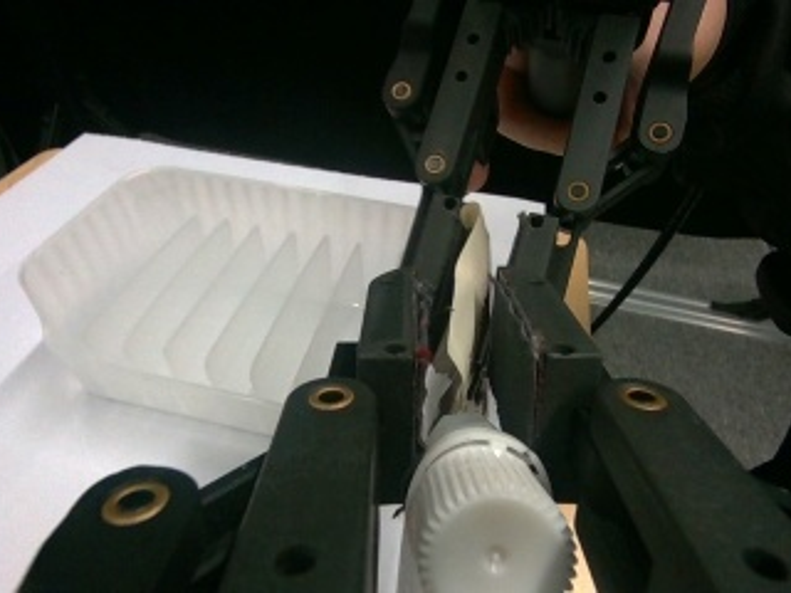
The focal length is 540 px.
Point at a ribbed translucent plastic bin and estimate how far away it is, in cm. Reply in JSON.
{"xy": [196, 285], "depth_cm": 33.4}
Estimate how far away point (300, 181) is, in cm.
51.6
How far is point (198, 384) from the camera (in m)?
0.288
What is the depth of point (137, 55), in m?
1.218
